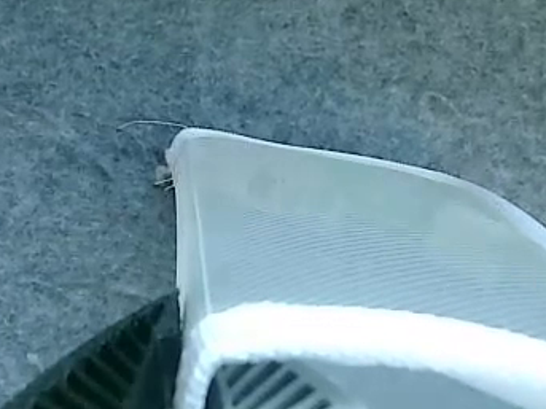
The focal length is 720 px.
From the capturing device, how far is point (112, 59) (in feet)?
0.94

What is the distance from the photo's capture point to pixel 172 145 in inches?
11.21

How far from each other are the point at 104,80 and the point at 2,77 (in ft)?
0.13

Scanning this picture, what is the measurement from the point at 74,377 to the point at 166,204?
179mm

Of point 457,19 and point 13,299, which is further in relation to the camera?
point 457,19

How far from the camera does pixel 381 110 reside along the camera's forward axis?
30.2 cm

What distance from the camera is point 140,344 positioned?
0.12 meters

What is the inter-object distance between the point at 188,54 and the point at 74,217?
0.263 ft

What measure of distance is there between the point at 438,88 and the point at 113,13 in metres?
0.14

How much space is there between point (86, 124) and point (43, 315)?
0.08m

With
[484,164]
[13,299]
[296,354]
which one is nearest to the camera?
[296,354]

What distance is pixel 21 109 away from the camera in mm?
276

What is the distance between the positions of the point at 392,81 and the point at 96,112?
12.2 centimetres

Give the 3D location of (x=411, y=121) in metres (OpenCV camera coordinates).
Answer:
(0.056, -0.034, 0.303)

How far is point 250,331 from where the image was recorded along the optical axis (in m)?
0.11

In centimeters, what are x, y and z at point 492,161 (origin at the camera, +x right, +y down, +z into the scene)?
(9.0, -1.8, 30.7)

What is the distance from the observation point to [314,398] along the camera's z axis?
102 millimetres

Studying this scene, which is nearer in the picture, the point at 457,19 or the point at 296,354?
the point at 296,354

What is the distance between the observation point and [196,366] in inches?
4.22

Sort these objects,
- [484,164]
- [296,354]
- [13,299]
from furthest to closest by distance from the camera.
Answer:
[484,164], [13,299], [296,354]

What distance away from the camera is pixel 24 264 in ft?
0.89

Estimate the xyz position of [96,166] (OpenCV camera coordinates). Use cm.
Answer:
(-7.0, -1.5, 28.0)

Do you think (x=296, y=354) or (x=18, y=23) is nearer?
(x=296, y=354)
